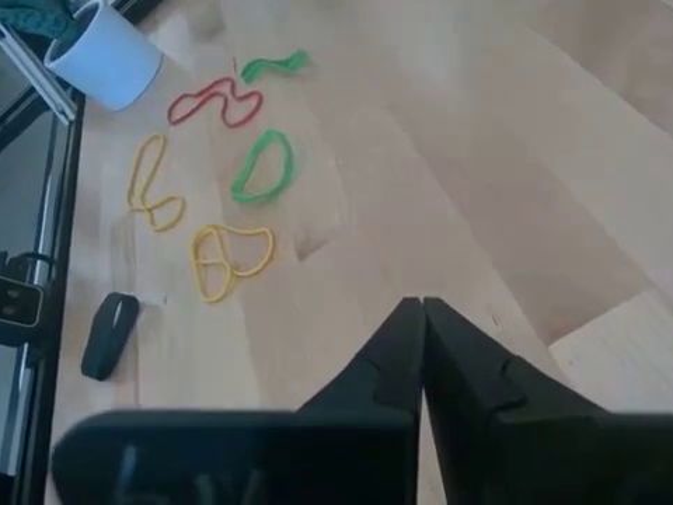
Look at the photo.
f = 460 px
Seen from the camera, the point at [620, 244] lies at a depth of 17.4 centimetres.
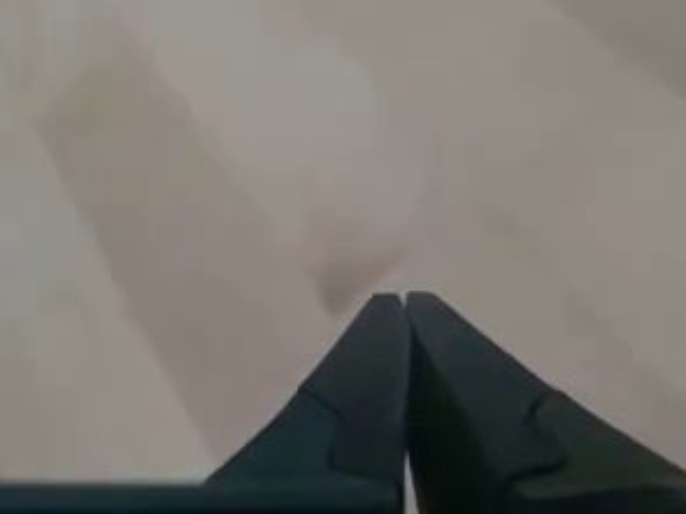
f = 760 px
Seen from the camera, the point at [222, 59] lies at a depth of 23.8 centimetres.
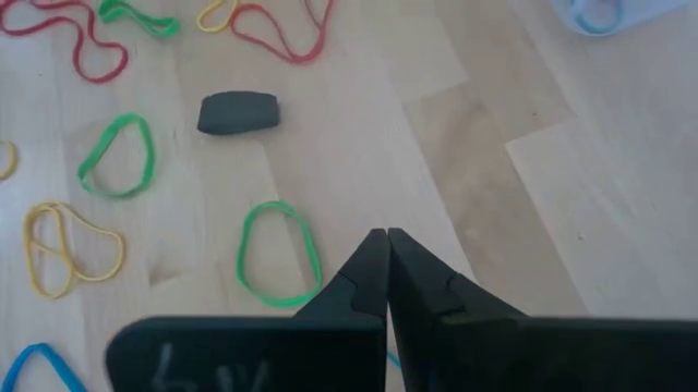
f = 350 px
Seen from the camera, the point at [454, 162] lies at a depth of 21.5 centimetres.
